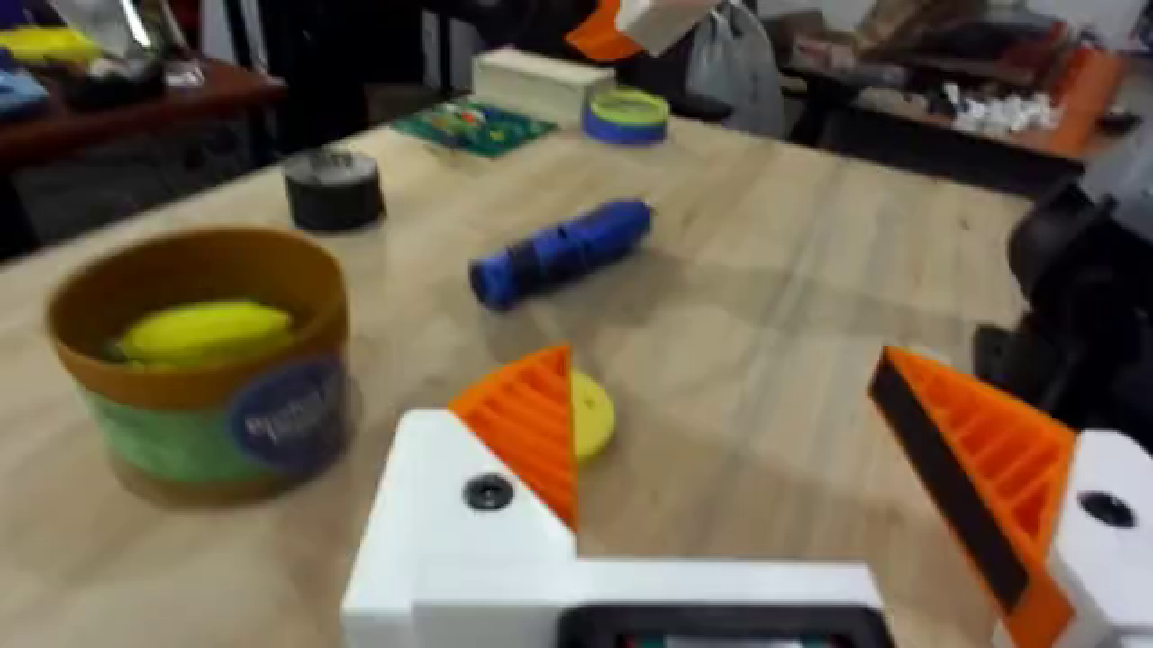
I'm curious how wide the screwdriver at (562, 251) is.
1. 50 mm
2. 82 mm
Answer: 1
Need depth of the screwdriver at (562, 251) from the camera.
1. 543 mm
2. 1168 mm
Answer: 1
